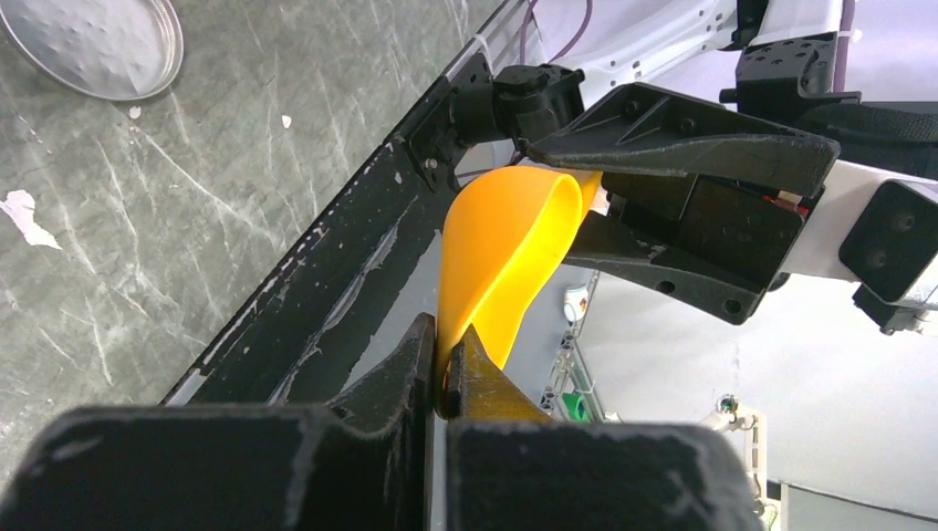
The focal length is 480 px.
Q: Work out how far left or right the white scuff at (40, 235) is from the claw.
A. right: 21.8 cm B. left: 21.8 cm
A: B
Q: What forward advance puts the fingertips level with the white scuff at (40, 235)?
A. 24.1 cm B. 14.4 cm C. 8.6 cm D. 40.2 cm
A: C
